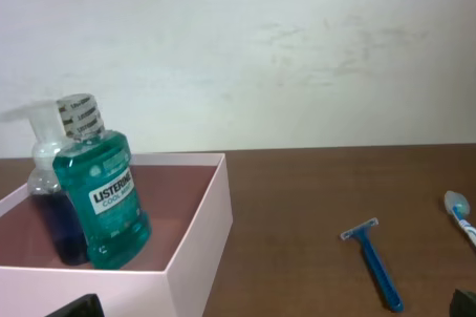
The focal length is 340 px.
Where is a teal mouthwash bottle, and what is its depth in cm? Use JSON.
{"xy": [92, 168], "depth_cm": 30.2}
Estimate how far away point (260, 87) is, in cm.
57.8
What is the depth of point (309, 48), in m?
0.544
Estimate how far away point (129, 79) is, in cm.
57.6
